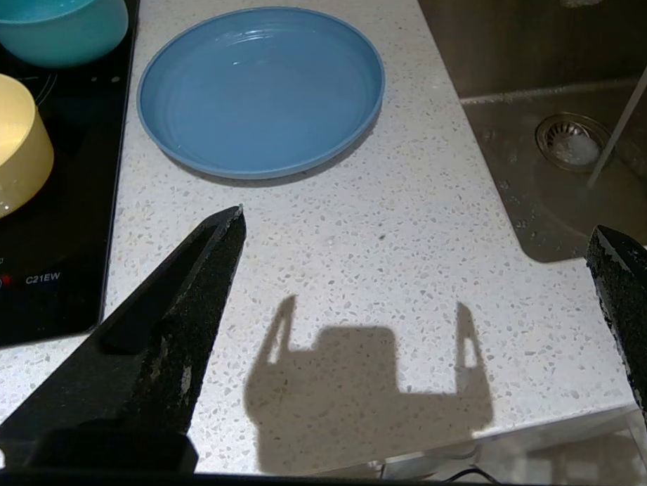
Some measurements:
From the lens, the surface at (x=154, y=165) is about 37.8 centimetres away.
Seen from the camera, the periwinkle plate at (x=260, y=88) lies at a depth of 41.3 centimetres.
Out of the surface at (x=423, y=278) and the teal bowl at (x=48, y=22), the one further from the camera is the teal bowl at (x=48, y=22).
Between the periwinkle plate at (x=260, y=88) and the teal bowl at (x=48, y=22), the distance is 17.0 centimetres.
